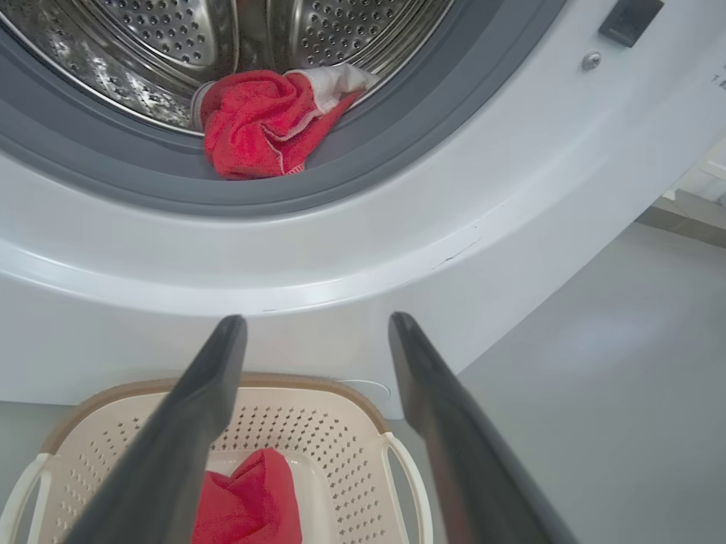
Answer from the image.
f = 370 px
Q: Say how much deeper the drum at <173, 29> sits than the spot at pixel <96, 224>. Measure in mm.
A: 197 millimetres
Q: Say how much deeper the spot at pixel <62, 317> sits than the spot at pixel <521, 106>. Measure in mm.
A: 36 millimetres
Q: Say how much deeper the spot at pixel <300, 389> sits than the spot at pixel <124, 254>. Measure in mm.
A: 119 millimetres
